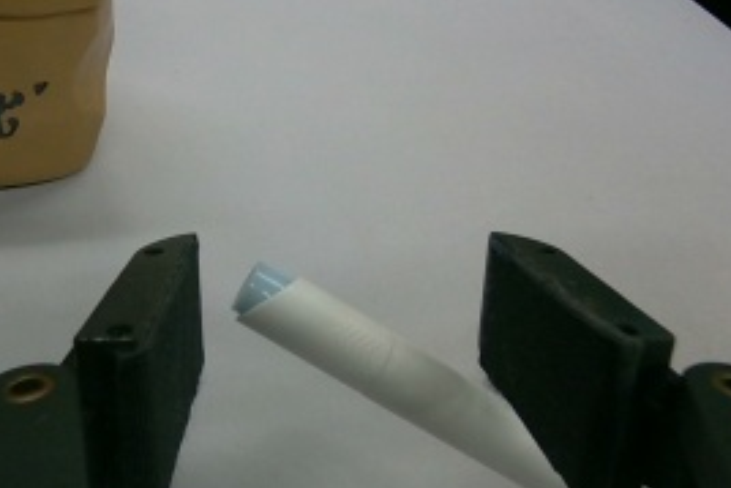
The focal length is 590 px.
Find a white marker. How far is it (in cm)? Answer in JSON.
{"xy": [287, 312], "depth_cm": 10.4}
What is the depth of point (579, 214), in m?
0.262
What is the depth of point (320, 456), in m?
0.150
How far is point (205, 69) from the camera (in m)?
0.239
